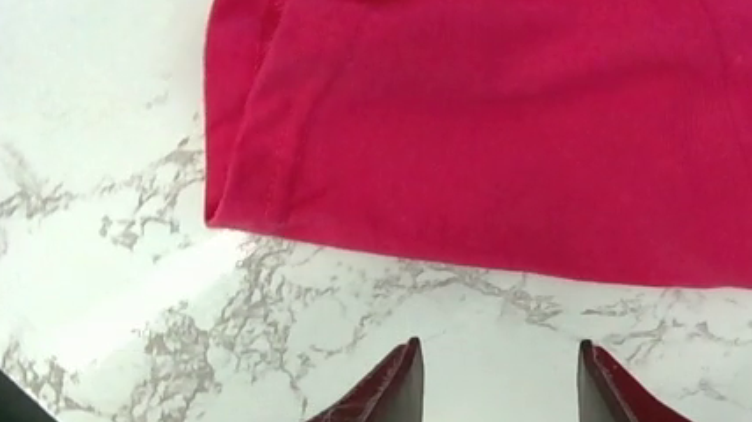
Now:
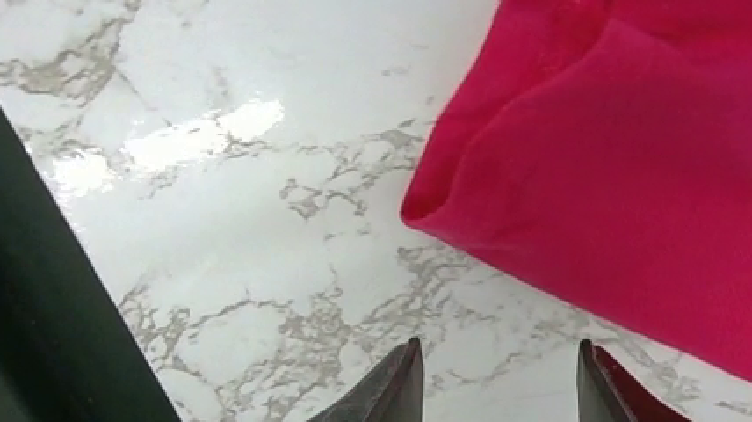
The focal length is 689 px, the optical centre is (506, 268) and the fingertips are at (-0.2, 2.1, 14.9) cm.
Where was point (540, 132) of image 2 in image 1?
[291, 113]
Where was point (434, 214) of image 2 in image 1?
[220, 209]
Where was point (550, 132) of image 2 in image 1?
[300, 111]
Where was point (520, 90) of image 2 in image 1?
[259, 83]
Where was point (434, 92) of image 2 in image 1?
[196, 108]
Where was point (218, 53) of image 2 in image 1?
[2, 131]
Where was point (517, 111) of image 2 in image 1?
[261, 102]
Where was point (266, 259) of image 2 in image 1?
[110, 292]
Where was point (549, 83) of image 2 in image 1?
[273, 69]
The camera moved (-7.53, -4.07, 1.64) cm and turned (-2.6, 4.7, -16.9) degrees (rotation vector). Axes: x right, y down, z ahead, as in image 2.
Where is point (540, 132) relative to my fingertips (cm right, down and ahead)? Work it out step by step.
In image 1: (291, 113)
Lens distortion: small
With the camera's turn undone = (291, 113) rotated by (2.6, -4.7, 16.9) degrees = (287, 9)
Disparity in x = 287 - 540 = -253 px
Pixels from centre = 287 - 506 = -219 px
Depth = (focal length * move right - pixels from centre * move ahead) / disparity = (689 * (-7.53) - (-219) * 1.64) / (-253) = (-5188.17 - (-359.16)) / (-253) = -4829.01 / (-253) = 19.1 cm
Right of the camera = (x - centre x) * depth / focal length = (540 - 506) * 19.1 / 689 = 0.9 cm
Down from the camera = (y - centre y) * depth / focal length = (132 - 268) * 19.1 / 689 = -3.8 cm
Offset = (right, down, depth) - fingertips = (0.9, -3.8, 19.1) - (-0.2, 2.1, 14.9) = (1.1, -5.9, 4.2) cm
Is that point where the fingertips would close? no
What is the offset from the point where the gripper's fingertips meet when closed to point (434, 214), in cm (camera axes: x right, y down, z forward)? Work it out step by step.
In image 1: (220, 209)
Lens distortion: small
With the camera's turn undone = (220, 209) rotated by (2.6, -4.7, 16.9) degrees = (186, 82)
Disparity in x = 186 - 434 = -248 px
Pixels from centre = 186 - 506 = -320 px
Depth = (focal length * move right - pixels from centre * move ahead) / disparity = (689 * (-7.53) - (-320) * 1.64) / (-248) = (-5188.17 - (-524.8)) / (-248) = -4663.37 / (-248) = 18.8 cm
Right of the camera = (x - centre x) * depth / focal length = (434 - 506) * 18.8 / 689 = -2.0 cm
Down from the camera = (y - centre y) * depth / focal length = (214 - 268) * 18.8 / 689 = -1.5 cm
Offset = (right, down, depth) - fingertips = (-2.0, -1.5, 18.8) - (-0.2, 2.1, 14.9) = (-1.8, -3.6, 3.9) cm
Is that point where the fingertips would close? no
